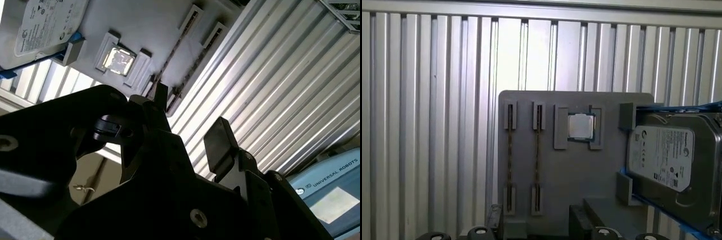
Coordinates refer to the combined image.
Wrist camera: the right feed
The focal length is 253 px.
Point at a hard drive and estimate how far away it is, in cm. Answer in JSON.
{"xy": [672, 163], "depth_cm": 24.0}
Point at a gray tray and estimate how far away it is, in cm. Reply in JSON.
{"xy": [568, 188], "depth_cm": 33.6}
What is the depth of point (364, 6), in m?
0.33
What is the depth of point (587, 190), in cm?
33.7
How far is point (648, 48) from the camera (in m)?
0.33
